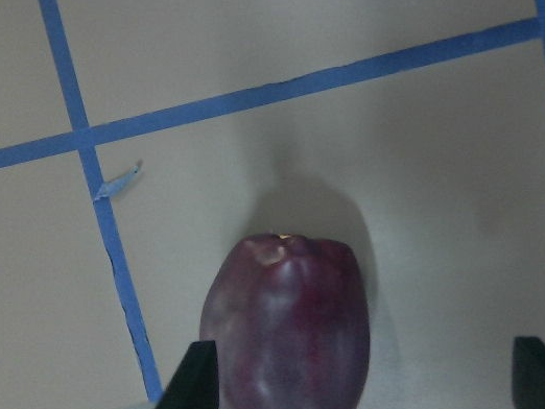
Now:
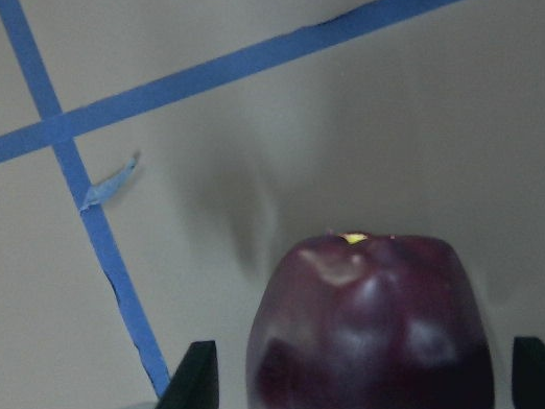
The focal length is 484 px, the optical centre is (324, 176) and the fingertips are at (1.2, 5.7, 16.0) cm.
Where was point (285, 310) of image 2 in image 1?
[233, 283]
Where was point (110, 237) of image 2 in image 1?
[113, 223]
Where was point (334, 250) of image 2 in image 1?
[267, 242]
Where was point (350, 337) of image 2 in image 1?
[269, 303]
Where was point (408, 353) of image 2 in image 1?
[309, 319]
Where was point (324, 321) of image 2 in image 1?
[253, 291]
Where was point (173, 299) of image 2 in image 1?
[155, 274]
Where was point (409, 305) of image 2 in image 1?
[313, 284]
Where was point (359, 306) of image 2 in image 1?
[278, 280]
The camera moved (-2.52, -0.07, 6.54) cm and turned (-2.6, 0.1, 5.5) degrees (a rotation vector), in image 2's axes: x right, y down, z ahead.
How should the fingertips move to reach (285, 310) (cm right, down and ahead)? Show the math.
Same point in image 1: (233, 283)
Lens distortion: small
With the camera's turn undone = (233, 283) rotated by (2.6, -0.1, -5.5) degrees = (243, 268)
Parallax in x = 243 - 285 = -42 px
Pixels from centre = 243 - 324 = -81 px
Depth = (focal length * move right - pixels from centre * move ahead) / parallax = (484 * (-2.52) - (-81) * 6.54) / (-42) = (-1219.68 - (-529.74)) / (-42) = -689.94 / (-42) = 16.4 cm
Right of the camera = (x - centre x) * depth / focal length = (285 - 324) * 16.4 / 484 = -1.3 cm
Down from the camera = (y - centre y) * depth / focal length = (310 - 176) * 16.4 / 484 = 4.5 cm
Offset = (right, down, depth) - fingertips = (-1.3, 4.5, 16.4) - (1.2, 5.7, 16.0) = (-2.5, -1.2, 0.4) cm
Between the fingers? maybe
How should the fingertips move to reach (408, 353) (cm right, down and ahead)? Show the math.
Same point in image 1: (309, 319)
Lens distortion: small
With the camera's turn undone = (309, 319) rotated by (2.6, -0.1, -5.5) degrees = (321, 296)
Parallax in x = 321 - 408 = -87 px
Pixels from centre = 321 - 324 = -3 px
Depth = (focal length * move right - pixels from centre * move ahead) / parallax = (484 * (-2.52) - (-3) * 6.54) / (-87) = (-1219.68 - (-19.62)) / (-87) = -1200.06 / (-87) = 13.8 cm
Right of the camera = (x - centre x) * depth / focal length = (408 - 324) * 13.8 / 484 = 2.4 cm
Down from the camera = (y - centre y) * depth / focal length = (353 - 176) * 13.8 / 484 = 5.0 cm
Offset = (right, down, depth) - fingertips = (2.4, 5.0, 13.8) - (1.2, 5.7, 16.0) = (1.2, -0.7, -2.2) cm
Between the fingers? yes
